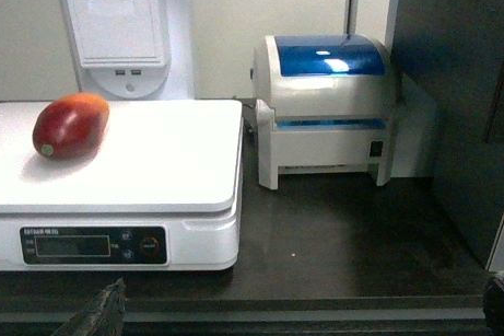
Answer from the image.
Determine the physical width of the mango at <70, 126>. Around 6.8 cm
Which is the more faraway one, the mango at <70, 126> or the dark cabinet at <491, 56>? The mango
